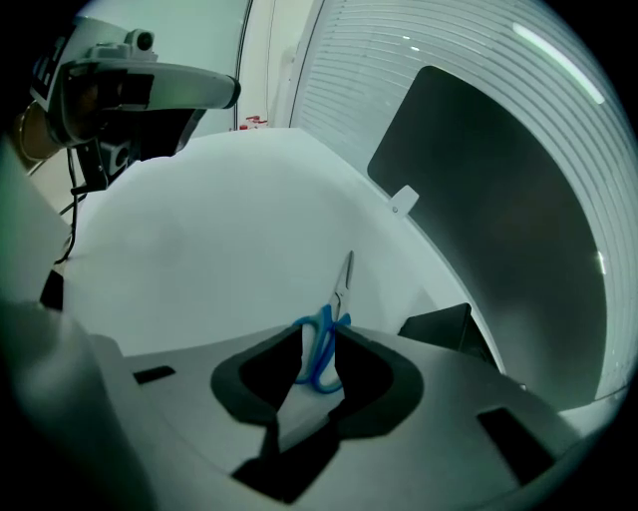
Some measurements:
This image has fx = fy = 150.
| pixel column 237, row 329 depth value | 12 cm. |
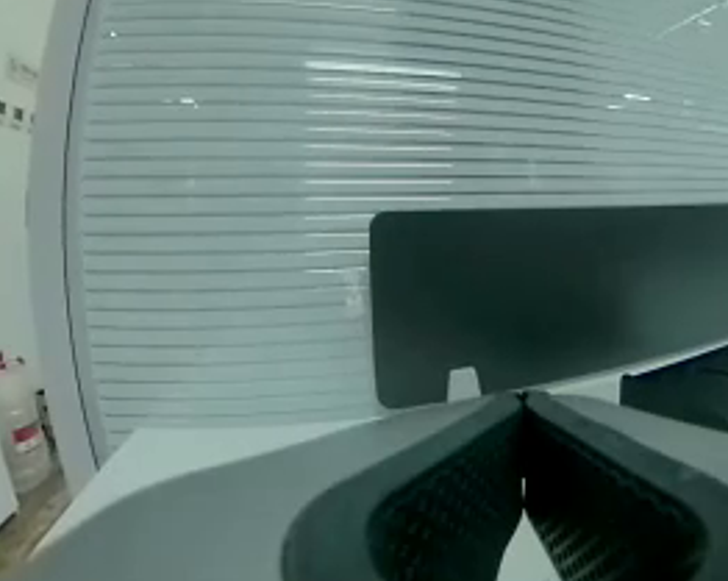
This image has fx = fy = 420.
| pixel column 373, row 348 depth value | 51 cm. |
